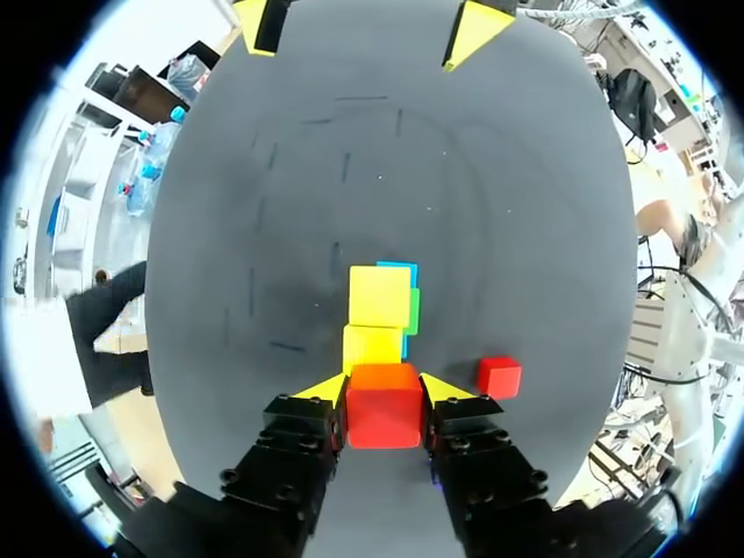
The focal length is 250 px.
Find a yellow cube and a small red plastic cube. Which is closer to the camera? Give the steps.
Yellow cube: at (378, 290), depth ≈ 12.4 cm
Small red plastic cube: at (500, 372), depth ≈ 17.7 cm
Depths: 12.4 < 17.7
Closer: yellow cube
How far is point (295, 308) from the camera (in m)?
0.22
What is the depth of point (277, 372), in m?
0.22
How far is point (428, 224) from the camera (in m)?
0.21
